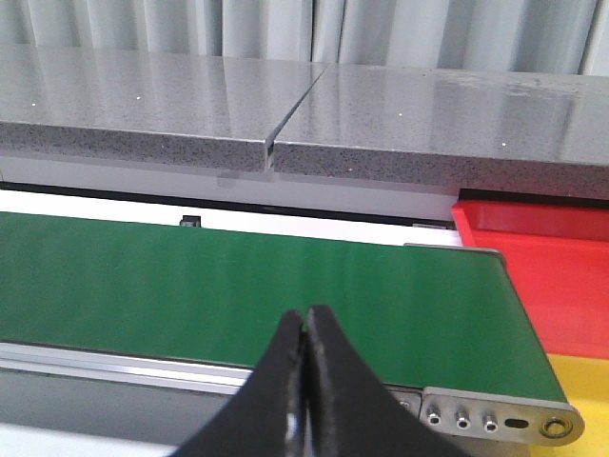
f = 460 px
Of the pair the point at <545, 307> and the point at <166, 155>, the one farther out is the point at <166, 155>.
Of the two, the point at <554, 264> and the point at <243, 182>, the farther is the point at <243, 182>.
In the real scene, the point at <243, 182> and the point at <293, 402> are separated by 50.7 cm, point to point.
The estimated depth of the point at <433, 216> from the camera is 55.7 cm.
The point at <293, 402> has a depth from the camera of 7.5 cm.
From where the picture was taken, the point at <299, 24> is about 105.6 cm away.
